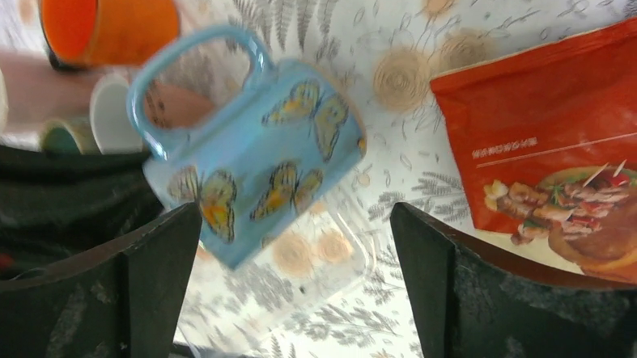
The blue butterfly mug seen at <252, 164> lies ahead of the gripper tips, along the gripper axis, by 36 mm.
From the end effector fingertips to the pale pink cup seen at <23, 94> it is 309 mm.
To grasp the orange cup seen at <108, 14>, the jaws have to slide left.
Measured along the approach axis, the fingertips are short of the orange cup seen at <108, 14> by 188 mm.
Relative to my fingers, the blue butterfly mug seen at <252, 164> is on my left.
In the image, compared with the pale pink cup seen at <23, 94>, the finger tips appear lower.
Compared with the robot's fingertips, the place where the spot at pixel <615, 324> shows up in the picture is lower.
